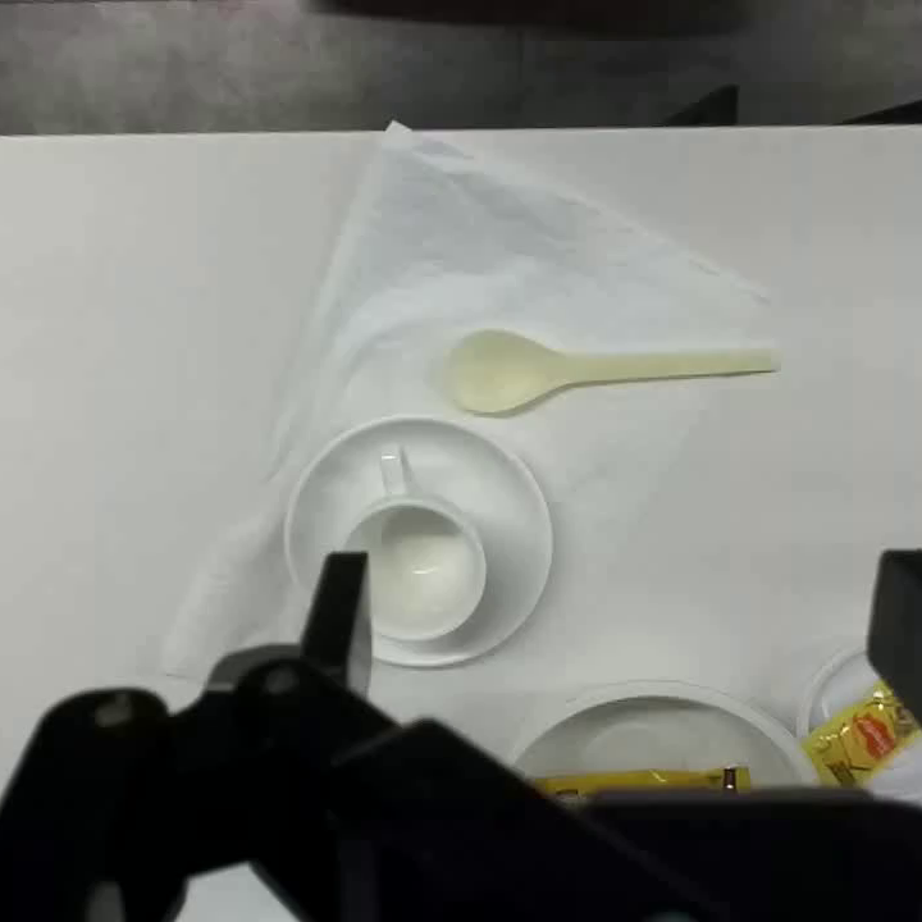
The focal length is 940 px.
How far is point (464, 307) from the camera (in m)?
0.41
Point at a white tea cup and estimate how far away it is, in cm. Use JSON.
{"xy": [418, 539], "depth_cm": 43.9}
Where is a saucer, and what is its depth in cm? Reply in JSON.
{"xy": [469, 469], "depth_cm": 43.2}
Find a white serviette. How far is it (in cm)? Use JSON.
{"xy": [474, 247], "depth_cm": 40.5}
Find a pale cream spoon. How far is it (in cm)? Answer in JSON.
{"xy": [509, 369], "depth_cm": 42.0}
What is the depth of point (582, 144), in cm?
38.9
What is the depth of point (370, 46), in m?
1.10
